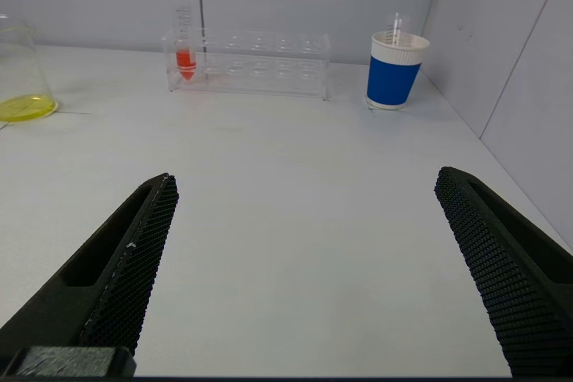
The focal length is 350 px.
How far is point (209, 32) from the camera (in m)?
0.637
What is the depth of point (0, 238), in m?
0.275
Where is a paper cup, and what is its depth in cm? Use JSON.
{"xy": [396, 59], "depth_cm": 44.9}
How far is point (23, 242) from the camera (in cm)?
27.3
